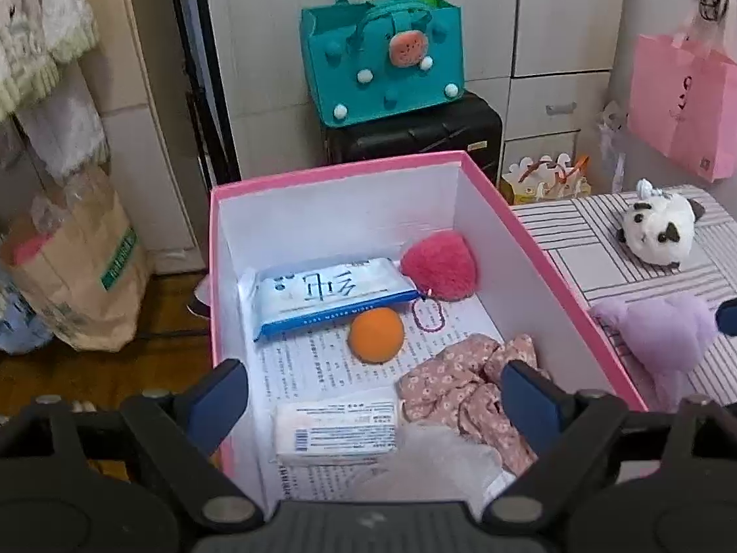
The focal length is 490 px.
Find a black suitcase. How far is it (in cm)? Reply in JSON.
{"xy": [466, 124], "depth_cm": 94.8}
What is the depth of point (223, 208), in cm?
36.7
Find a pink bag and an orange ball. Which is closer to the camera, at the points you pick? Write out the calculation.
Pink bag: at (686, 91), depth ≈ 88.7 cm
Orange ball: at (375, 338), depth ≈ 35.0 cm
Comparison: 35.0 < 88.7
Answer: orange ball
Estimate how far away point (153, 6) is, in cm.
98.8
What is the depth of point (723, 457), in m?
0.070
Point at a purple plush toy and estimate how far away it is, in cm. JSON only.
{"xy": [667, 332], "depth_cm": 34.0}
